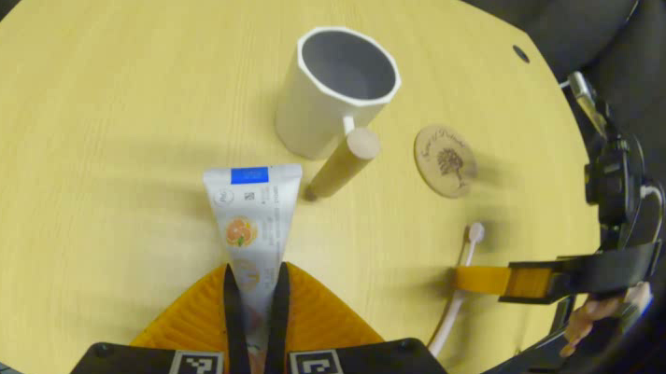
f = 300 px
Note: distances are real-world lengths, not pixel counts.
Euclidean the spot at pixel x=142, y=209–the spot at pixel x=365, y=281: 20.2cm
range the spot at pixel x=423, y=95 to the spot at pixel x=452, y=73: 10.4cm
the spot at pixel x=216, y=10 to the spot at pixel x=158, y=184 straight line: 26.7cm
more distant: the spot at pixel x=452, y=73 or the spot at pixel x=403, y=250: the spot at pixel x=452, y=73
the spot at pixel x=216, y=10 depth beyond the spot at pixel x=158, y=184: 7.7cm
